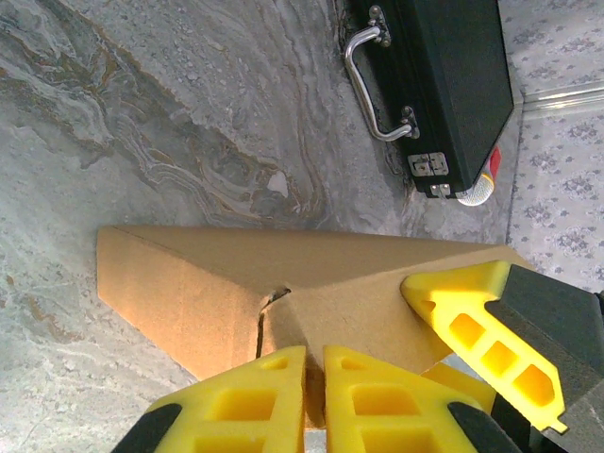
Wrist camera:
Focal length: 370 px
Estimate the distance from the camera to point (562,402). A rough figure will do.
Answer: 10 cm
Say which is more distant from the camera: point (125,176) or point (331,110).
Answer: point (331,110)
How much more depth does point (122,350) have than point (287,294)? A rough figure will do.
Answer: 11 cm
Depth comparison between point (589,111) and point (589,313): which is farther?
Answer: point (589,111)
Measure point (125,176) to point (589,313), straight line. A rough figure will do.
Answer: 22 cm
